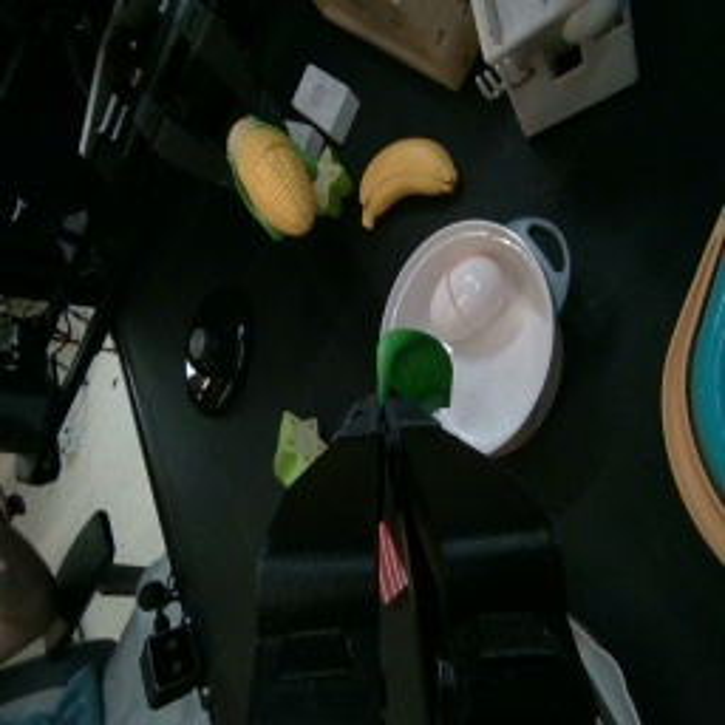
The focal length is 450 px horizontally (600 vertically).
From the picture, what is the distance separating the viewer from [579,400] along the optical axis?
0.910ft

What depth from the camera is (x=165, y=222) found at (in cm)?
67.2

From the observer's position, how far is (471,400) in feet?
1.055

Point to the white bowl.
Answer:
[480, 332]

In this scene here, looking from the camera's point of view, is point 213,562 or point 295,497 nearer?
point 295,497

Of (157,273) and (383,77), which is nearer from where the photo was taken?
(383,77)

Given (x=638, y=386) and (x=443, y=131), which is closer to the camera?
(x=638, y=386)

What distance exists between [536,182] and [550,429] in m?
0.133

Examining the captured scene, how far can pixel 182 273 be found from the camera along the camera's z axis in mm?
611

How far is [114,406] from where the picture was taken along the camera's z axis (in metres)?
2.432

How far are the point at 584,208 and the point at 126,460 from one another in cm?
240.3

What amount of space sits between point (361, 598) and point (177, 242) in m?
0.646

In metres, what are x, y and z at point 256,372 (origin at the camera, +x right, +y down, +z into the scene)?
(-0.114, 0.006, 0.479)

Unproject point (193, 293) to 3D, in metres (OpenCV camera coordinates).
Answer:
(-0.221, -0.070, 0.584)

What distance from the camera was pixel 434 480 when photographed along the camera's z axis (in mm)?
91

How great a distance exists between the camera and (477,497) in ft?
0.274

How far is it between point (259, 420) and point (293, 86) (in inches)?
11.56

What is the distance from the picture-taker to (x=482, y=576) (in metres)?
0.071
